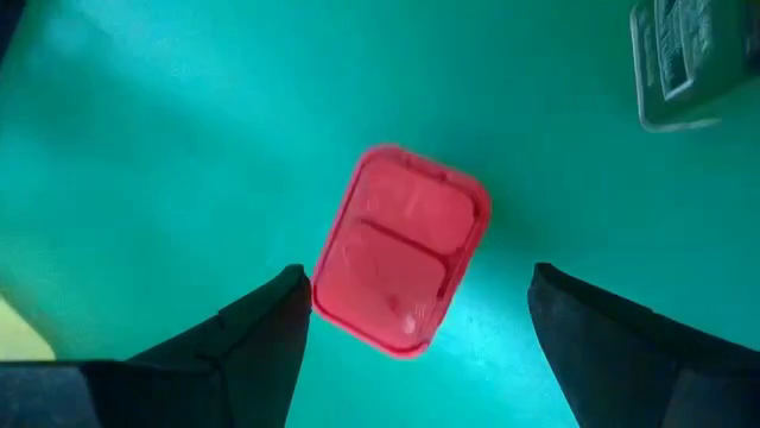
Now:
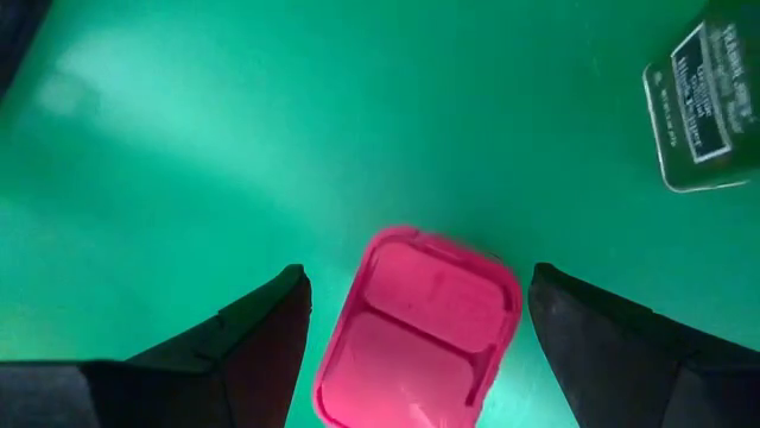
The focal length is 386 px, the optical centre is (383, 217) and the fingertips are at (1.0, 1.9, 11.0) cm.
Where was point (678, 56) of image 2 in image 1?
out of view
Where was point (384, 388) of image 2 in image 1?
[368, 284]
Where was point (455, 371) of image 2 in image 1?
[429, 269]
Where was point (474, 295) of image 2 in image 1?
[447, 204]
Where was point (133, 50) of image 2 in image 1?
out of view
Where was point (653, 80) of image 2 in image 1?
[639, 19]
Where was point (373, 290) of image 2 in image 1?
[362, 200]
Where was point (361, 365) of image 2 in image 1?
[350, 265]
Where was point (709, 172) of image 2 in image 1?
[676, 108]
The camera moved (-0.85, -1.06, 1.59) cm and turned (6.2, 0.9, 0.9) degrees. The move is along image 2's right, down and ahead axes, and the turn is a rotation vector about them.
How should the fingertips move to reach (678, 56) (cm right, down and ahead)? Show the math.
Same point in image 1: out of view, so can't triangulate
Depth by eye ≈ 14.5 cm
Right of the camera = (x - centre x) · depth / focal length = (678 - 383) · 14.5 / 386 = 11.1 cm
Down from the camera = (y - centre y) · depth / focal length = (56 - 217) · 14.5 / 386 = -6.0 cm
Offset = (right, down, depth) - fingertips = (11.1, -6.0, 14.5) - (1.0, 1.9, 11.0) = (10.1, -7.9, 3.5) cm
If I closed now, would that point be between the fingertips? no
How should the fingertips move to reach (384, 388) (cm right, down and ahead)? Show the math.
Same point in image 1: (368, 284)
Lens distortion: small
Corrected for the turn = (368, 284) rotated by (-6.2, -0.9, -0.9) degrees = (363, 328)
Parallax in y = 328 - 388 = -60 px
Pixels from centre = 328 - 217 = 111 px
Depth = (focal length · move down - pixels from centre · move ahead) / parallax = (386 · (-1.06) - 111 · 1.59) / (-60) = (-409.16 - 176.49) / (-60) = -585.65 / (-60) = 9.8 cm
Right of the camera = (x - centre x) · depth / focal length = (384 - 383) · 9.8 / 386 = 0.0 cm
Down from the camera = (y - centre y) · depth / focal length = (388 - 217) · 9.8 / 386 = 4.3 cm
Offset = (right, down, depth) - fingertips = (0.0, 4.3, 9.8) - (1.0, 1.9, 11.0) = (-1.0, 2.4, -1.2) cm
If I closed now, would that point be between the fingertips? no
